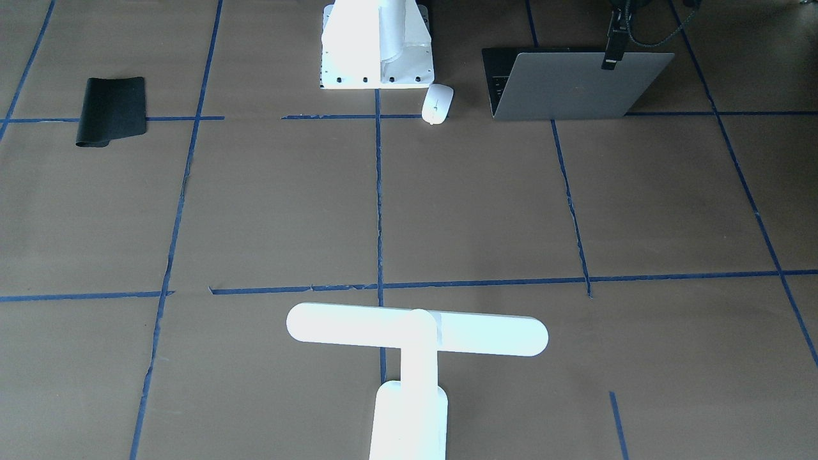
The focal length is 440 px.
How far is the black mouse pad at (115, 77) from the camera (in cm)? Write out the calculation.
Edge pixels: (87, 78), (143, 76)
Real size ≈ 12.0 cm
Size in pixels = √((143 − 87)² + (78 − 76)²) = 56 px
Distance from the camera = focal length × real size / size in pixels = 440 × 12.0 / 56 = 94.3 cm
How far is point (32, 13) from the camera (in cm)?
107.0
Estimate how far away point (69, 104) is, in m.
0.971
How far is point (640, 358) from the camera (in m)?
0.804
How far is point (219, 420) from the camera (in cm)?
73.0
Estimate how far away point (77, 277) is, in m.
0.819
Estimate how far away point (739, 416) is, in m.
0.765
